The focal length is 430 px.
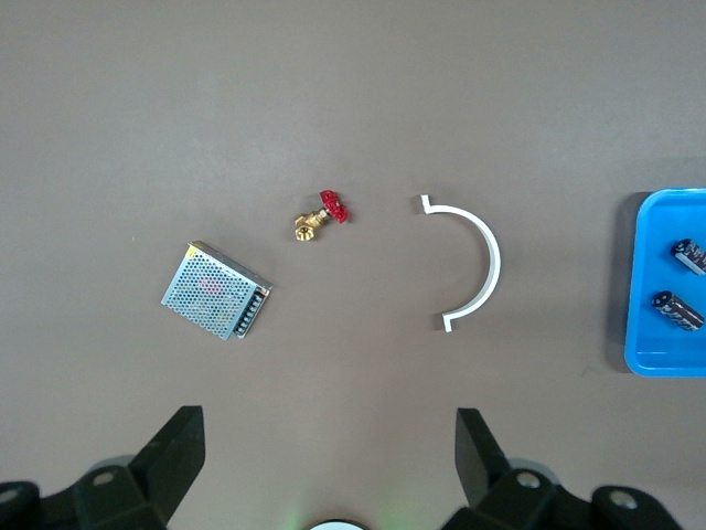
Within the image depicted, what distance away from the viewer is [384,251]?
0.624 meters

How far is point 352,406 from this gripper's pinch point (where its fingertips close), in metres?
0.527

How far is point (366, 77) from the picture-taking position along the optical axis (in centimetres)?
58.3

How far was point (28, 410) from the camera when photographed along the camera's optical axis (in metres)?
0.696

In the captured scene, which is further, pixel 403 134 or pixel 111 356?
pixel 111 356

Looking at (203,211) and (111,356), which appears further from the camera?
(111,356)

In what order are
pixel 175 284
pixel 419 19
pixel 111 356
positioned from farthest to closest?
1. pixel 111 356
2. pixel 175 284
3. pixel 419 19

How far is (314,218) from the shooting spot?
1.928ft

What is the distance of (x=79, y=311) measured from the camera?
663mm

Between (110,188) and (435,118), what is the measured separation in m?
0.481

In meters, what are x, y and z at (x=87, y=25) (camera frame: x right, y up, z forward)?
(-0.373, 0.338, 0.589)

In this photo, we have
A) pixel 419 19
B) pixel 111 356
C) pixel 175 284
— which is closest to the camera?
pixel 419 19

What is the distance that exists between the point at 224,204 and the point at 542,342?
51.2cm

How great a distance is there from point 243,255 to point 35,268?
32.8cm

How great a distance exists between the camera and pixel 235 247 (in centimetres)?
63.4

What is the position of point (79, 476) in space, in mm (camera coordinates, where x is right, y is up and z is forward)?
(-466, -348, 714)

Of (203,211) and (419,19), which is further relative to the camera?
(203,211)

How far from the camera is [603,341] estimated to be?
631 mm

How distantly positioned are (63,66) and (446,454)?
2.648 feet

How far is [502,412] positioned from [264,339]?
0.384 metres

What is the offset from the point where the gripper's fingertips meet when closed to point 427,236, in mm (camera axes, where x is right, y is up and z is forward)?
(112, 109, 453)

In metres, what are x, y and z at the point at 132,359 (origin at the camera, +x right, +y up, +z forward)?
(-0.354, -0.142, 0.672)

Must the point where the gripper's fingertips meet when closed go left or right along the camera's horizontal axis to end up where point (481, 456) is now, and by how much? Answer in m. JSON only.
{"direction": "right", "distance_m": 0.045}

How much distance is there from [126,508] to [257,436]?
2.114 feet

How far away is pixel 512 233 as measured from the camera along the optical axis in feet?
2.002

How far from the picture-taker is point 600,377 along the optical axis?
641 mm

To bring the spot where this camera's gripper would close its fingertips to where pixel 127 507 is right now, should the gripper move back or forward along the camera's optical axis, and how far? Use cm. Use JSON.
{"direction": "back", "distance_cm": 7.5}
